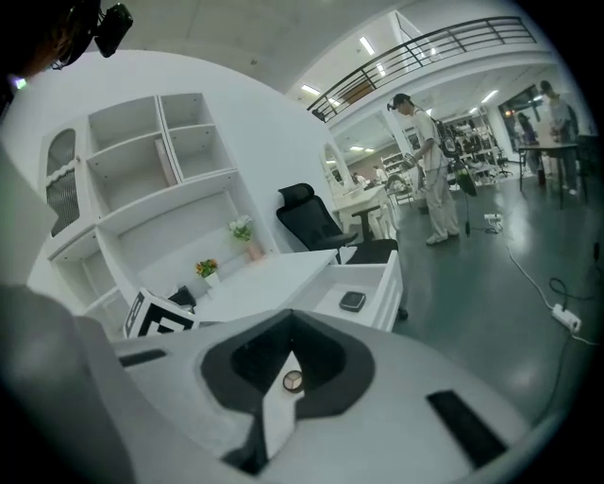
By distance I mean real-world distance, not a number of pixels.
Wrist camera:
The Euclidean distance from the point at <169, 212> to the point at <298, 165> measures 1173 mm.
The z-distance from the camera to the point at <329, 304> is 440 mm.
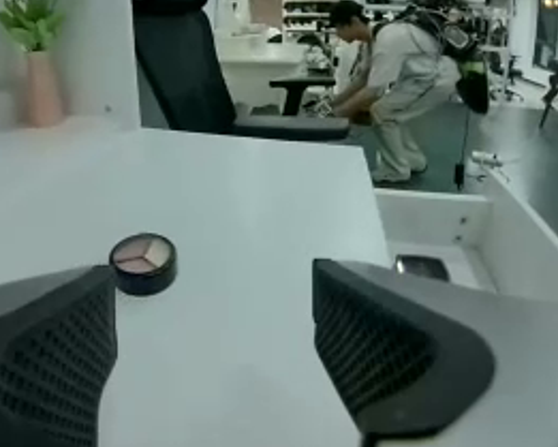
The Euclidean distance from the point at <43, 223> to the point at <479, 135> measures 3468 mm.
The z-distance from the camera to the point at <394, 381> is 72 mm.
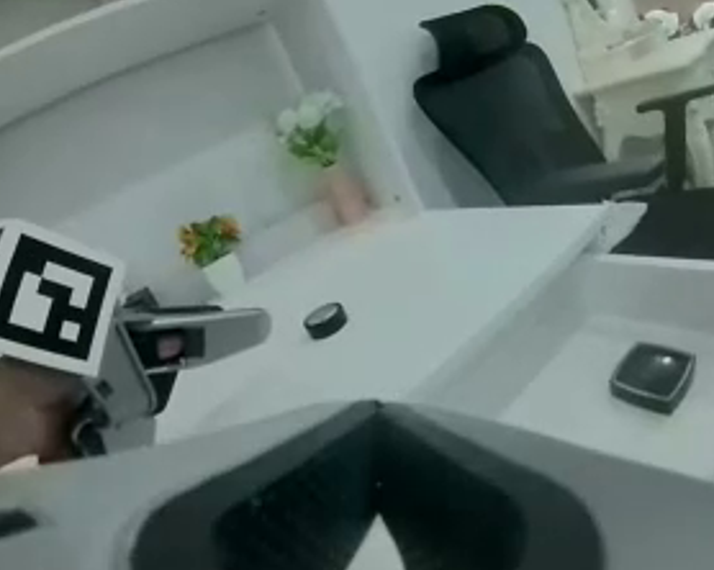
The Euclidean distance from the point at <157, 145> to the point at <471, 198> measures 791 mm.
The z-distance from the camera to the point at <545, 525> is 57 mm.
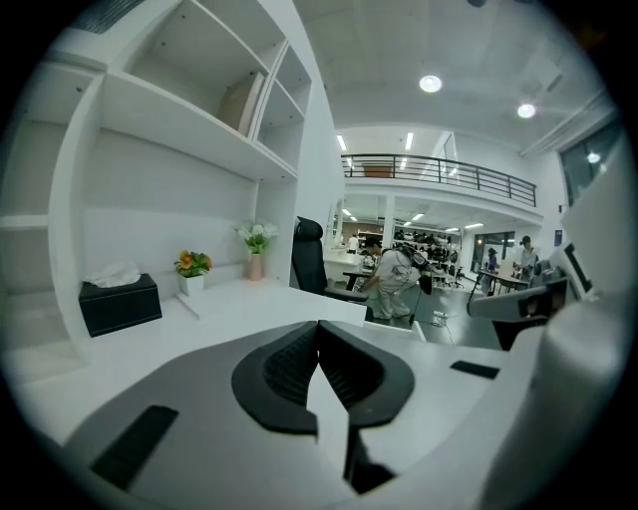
The Euclidean distance from the point at <274, 180> to the point at <446, 280> measures 5036 mm.
The z-distance from the camera to the point at <274, 180> is 674 mm.
